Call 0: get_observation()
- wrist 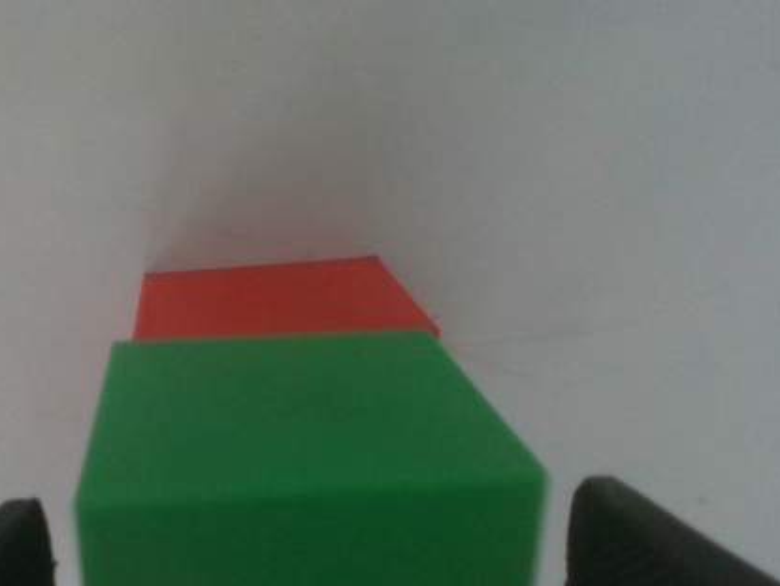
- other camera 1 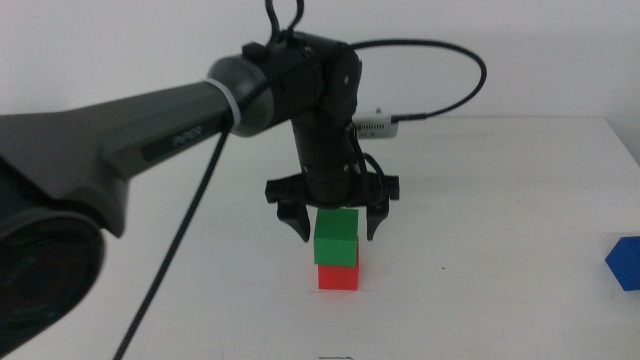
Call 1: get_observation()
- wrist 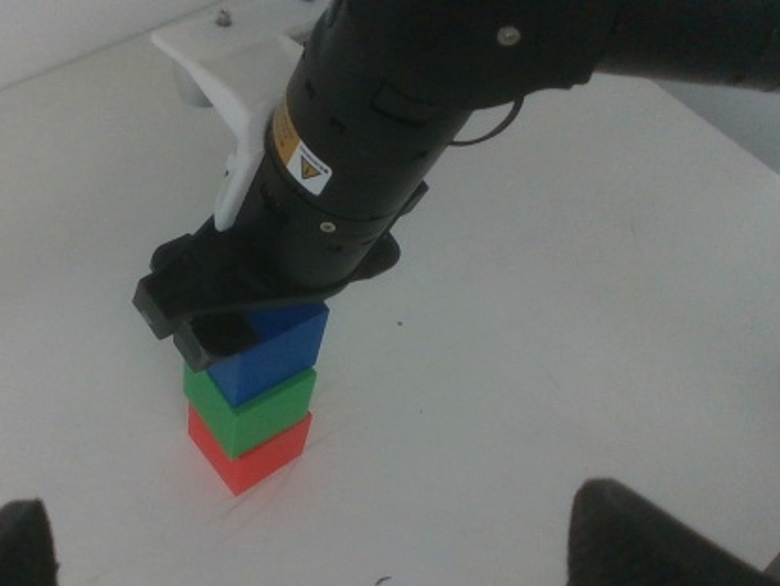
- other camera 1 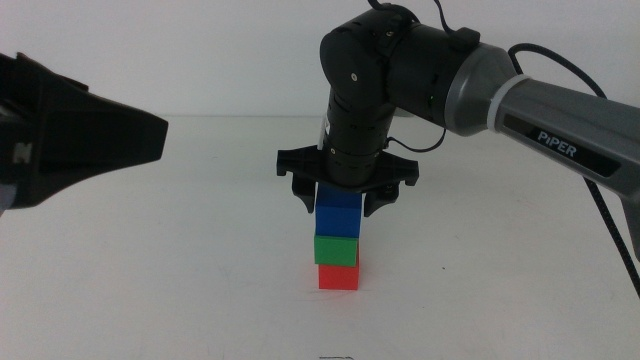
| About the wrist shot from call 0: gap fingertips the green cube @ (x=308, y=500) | 42mm |
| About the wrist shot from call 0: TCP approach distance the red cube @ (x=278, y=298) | 44mm |
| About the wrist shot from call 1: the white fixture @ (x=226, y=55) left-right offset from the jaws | 26mm left |
